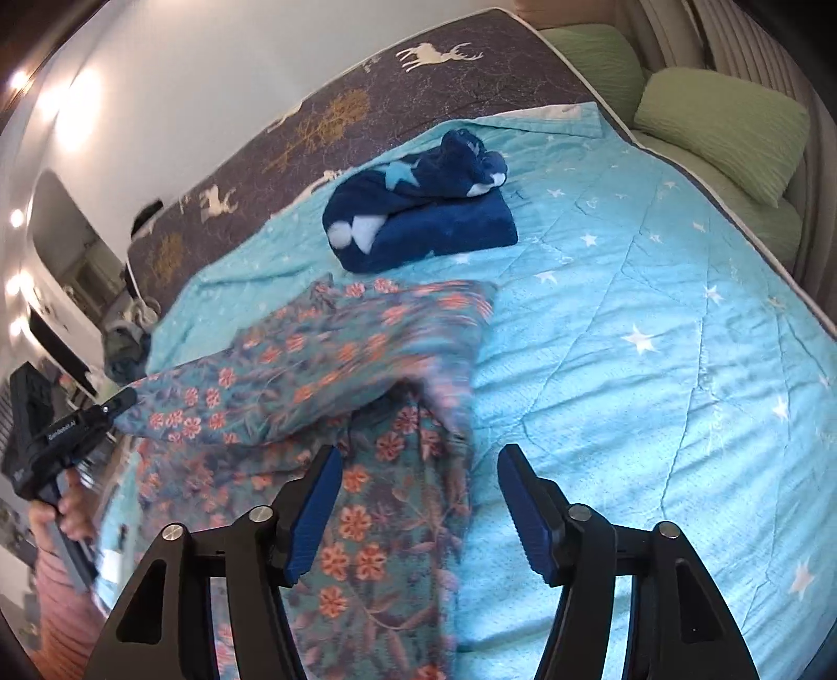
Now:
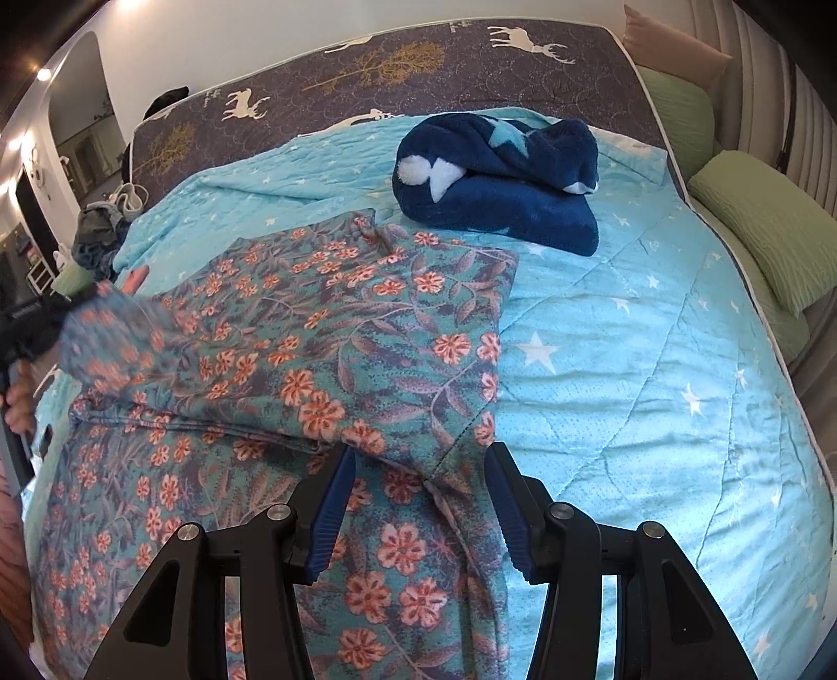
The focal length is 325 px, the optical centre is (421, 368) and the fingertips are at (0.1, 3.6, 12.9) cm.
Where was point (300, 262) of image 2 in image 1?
[285, 337]
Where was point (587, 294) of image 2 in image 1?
[511, 281]
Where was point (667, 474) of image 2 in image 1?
[603, 422]
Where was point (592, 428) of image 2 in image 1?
[507, 400]
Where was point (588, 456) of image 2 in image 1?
[506, 425]
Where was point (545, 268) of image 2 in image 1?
[470, 272]
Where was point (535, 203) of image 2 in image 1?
[447, 219]
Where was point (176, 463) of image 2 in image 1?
[220, 506]
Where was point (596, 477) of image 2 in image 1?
[514, 441]
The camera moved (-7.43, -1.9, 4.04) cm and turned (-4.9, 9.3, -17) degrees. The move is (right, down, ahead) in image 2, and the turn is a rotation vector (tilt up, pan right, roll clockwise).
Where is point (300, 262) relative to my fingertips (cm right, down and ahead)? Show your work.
Same point in image 1: (285, 337)
Lens distortion: small
Corrected for the turn = (285, 337) rotated by (4.9, -9.3, 17) degrees = (237, 254)
Shift in x = 237 - 300 = -63 px
Pixels from centre = 237 - 421 = -184 px
Depth = (focal length * move right - pixels from centre * move ahead) / shift = (325 * (-7.43) - (-184) * 4.04) / (-63) = (-2414.75 - (-743.36)) / (-63) = -1671.39 / (-63) = 26.5 cm
Right of the camera ≈ -10.9 cm
Down from the camera ≈ -9.5 cm
Offset = (right, down, depth) - fingertips = (-10.9, -9.5, 26.5) - (0.1, 3.6, 12.9) = (-11.0, -13.1, 13.6) cm
Between the fingers? no
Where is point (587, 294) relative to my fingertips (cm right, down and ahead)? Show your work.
Same point in image 1: (511, 281)
Lens distortion: too large to triangulate
Depth by eye ≈ 22.6 cm
Right of the camera ≈ 13.1 cm
Down from the camera ≈ -5.8 cm
Offset = (right, down, depth) - fingertips = (13.1, -5.8, 22.6) - (0.1, 3.6, 12.9) = (13.0, -9.4, 9.7) cm
Between the fingers? no
